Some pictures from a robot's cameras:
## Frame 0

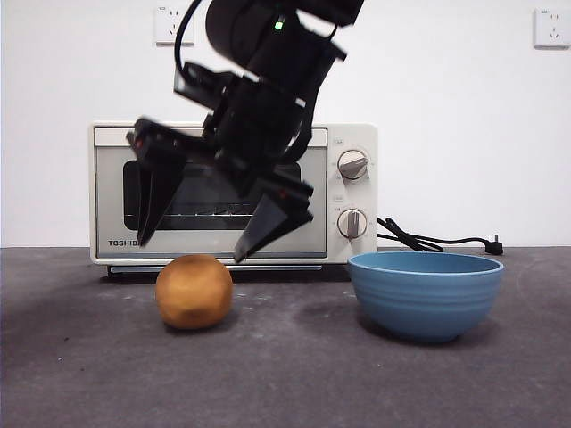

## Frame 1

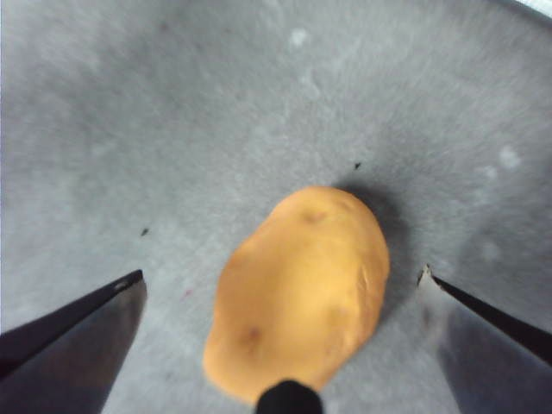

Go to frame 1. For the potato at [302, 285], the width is 6.1 cm.
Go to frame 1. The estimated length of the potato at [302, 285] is 9.2 cm.
